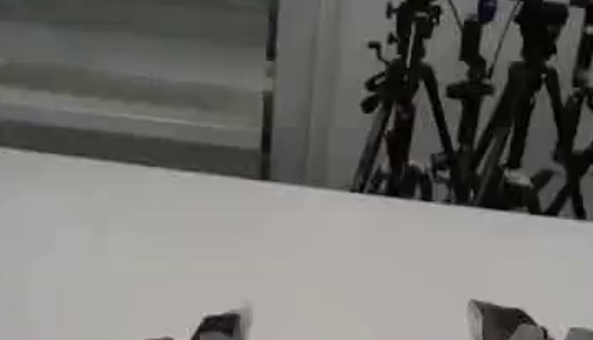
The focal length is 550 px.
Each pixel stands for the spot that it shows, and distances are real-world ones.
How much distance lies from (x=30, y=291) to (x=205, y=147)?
109.1 centimetres

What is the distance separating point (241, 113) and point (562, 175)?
0.81 m

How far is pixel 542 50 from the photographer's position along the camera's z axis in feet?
3.63

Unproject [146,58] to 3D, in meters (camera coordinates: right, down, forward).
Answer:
(-0.387, -0.288, 1.494)

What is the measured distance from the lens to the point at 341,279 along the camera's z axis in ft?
1.43

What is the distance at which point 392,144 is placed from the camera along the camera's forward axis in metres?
1.08

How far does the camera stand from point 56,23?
150.8 cm

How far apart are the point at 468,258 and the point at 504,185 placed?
77.4 cm

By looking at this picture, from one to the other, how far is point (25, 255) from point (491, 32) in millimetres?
1296

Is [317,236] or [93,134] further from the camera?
[93,134]

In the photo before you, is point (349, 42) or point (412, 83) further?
point (349, 42)

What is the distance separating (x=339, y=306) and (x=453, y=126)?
1088mm

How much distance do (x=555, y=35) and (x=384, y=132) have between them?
407 millimetres

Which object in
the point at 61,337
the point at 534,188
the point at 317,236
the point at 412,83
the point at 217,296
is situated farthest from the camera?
the point at 534,188

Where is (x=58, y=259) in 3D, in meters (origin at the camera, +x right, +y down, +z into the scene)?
(-0.183, 0.071, 0.440)

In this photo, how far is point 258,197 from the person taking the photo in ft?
1.96

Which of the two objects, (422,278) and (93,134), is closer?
(422,278)

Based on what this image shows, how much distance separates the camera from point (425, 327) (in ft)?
1.24

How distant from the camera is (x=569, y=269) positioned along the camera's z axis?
1.560ft

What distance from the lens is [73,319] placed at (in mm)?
365

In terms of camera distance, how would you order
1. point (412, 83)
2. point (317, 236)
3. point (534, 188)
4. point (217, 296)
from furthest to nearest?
point (534, 188)
point (412, 83)
point (317, 236)
point (217, 296)

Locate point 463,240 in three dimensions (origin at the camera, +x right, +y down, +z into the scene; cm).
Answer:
(16.6, 6.9, 52.6)

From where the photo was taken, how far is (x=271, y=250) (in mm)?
480
